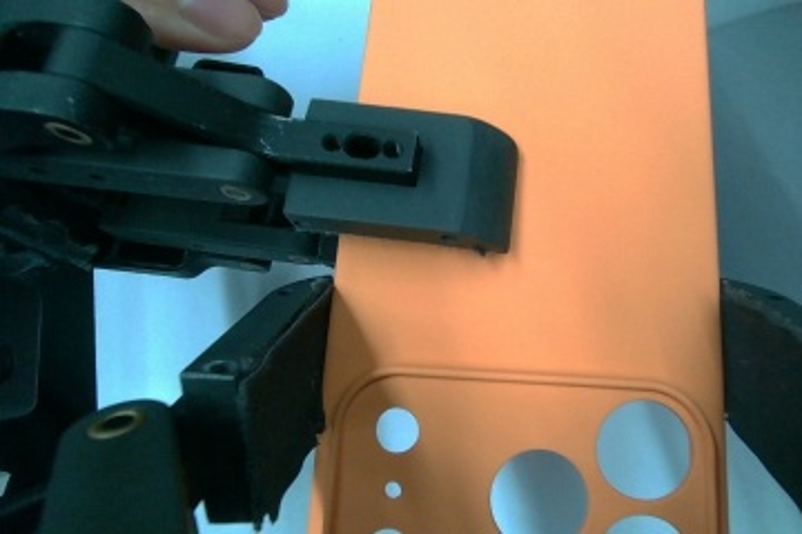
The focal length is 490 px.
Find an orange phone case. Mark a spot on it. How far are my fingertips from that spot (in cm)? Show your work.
Where the fingertips would meet: at (509, 295), depth ≈ 11.2 cm
Orange phone case: at (513, 341), depth ≈ 8.1 cm
Ahead = object depth − fingertip depth = 8.1 − 11.2 = -3.1 cm
Right of the fingertips ≈ -0.2 cm
Down from the fingertips ≈ 0.6 cm
Straight-line distance = √(ahead² + right² + down²) = √((-3.1)² + (-0.2)² + 0.6²) = 3.2 cm
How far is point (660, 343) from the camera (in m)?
0.080
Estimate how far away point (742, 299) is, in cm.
7.7
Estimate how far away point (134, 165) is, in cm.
7.6
